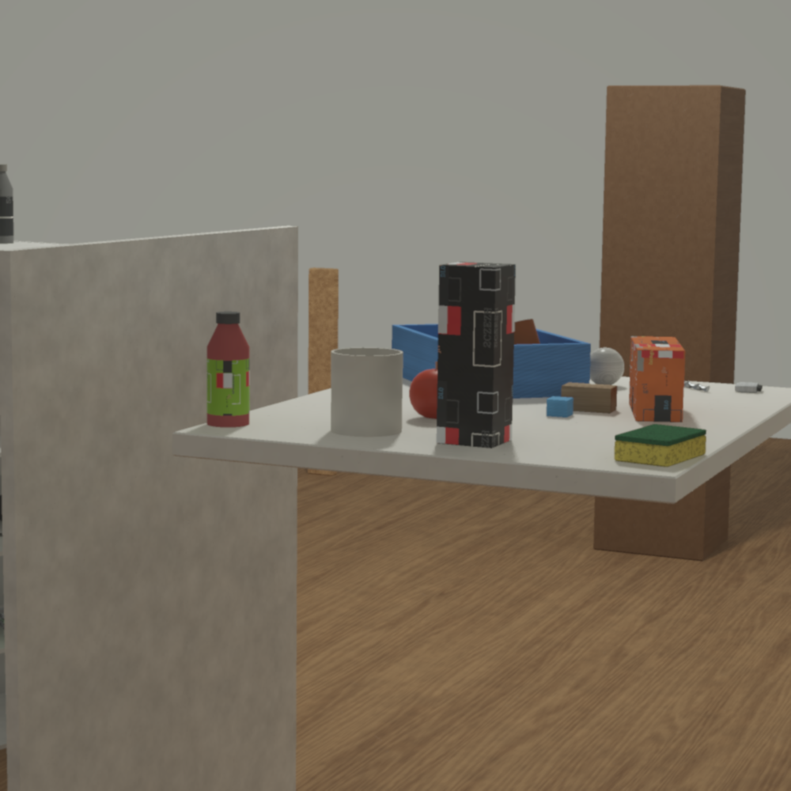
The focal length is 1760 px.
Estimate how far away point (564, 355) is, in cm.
248.6
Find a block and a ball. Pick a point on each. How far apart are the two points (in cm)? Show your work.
Block: pixel (592, 397), depth ≈ 235.1 cm
Ball: pixel (606, 366), depth ≈ 258.0 cm
Offset across the image ≈ 6.5 cm
Depth offset = 258.0 − 235.1 = 22.9 cm
Total distance = √(offset across the image² + depth offset²) = √(6.5² + 22.9²) = 23.8 cm
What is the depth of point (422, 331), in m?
2.725
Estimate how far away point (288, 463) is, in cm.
209.4
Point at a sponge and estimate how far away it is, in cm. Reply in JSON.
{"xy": [660, 444], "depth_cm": 196.0}
